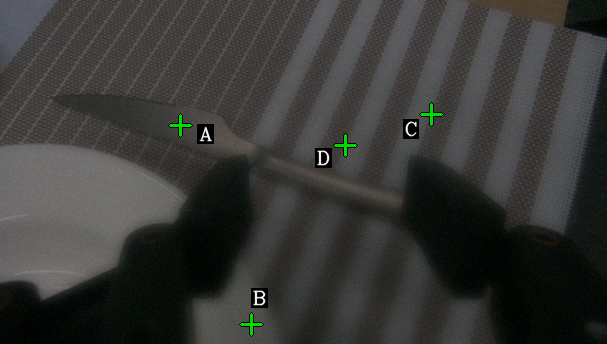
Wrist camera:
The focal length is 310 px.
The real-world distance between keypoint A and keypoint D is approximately 0.086 m.
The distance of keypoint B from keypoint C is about 0.128 m.
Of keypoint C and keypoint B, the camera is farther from keypoint C.
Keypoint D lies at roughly 0.155 m from the camera.
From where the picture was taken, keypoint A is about 0.161 m away.
